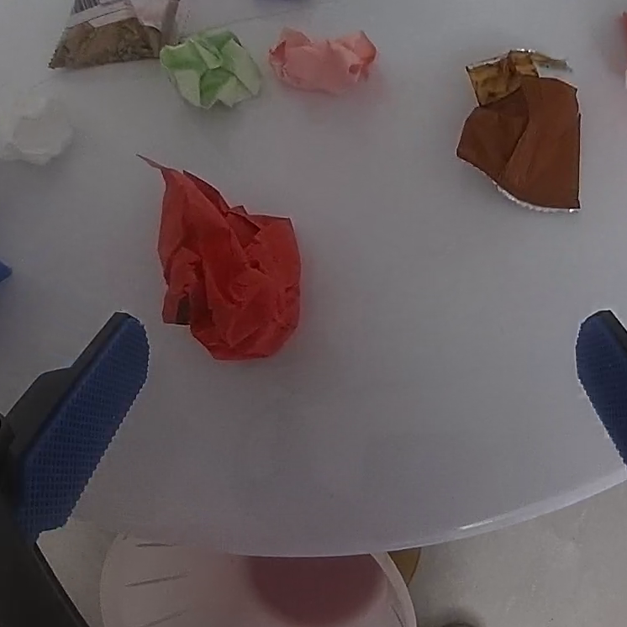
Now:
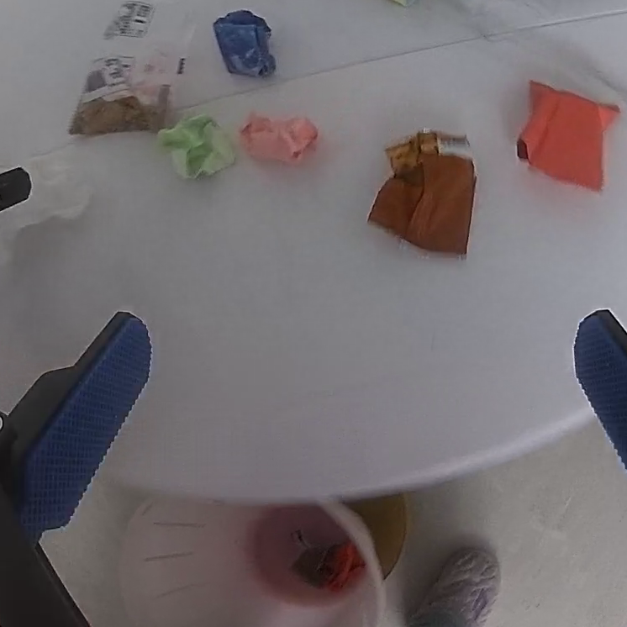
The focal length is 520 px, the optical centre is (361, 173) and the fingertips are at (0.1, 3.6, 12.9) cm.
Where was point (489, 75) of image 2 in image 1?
[573, 4]
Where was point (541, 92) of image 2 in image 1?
out of view
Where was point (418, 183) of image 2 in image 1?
[517, 112]
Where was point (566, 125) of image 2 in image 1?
out of view
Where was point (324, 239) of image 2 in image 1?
[386, 186]
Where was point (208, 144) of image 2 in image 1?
[227, 67]
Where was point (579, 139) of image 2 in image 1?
out of view
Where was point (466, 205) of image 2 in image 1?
[573, 146]
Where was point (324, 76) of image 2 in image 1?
out of view
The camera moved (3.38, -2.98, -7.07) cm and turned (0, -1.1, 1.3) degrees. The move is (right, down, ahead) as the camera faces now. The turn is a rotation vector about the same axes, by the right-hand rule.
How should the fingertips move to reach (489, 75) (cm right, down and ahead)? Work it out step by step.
Same point in image 1: (573, 4)
Lens distortion: too large to triangulate
Estimated depth ~ 31.3 cm
Right of the camera ~ 8.0 cm
Down from the camera ~ -6.1 cm
Offset = (right, down, depth) - fingertips = (8.0, -6.1, 31.3) - (0.1, 3.6, 12.9) = (7.9, -9.7, 18.4) cm
Would closing now pinch that exact spot? no
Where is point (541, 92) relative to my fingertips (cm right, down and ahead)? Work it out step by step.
Same point in image 1: out of view, so can't triangulate
Estimated depth ~ 28.7 cm
Right of the camera ~ 10.5 cm
Down from the camera ~ -4.7 cm
Offset = (right, down, depth) - fingertips = (10.5, -4.7, 28.7) - (0.1, 3.6, 12.9) = (10.4, -8.3, 15.8) cm
Would closing now pinch that exact spot? no
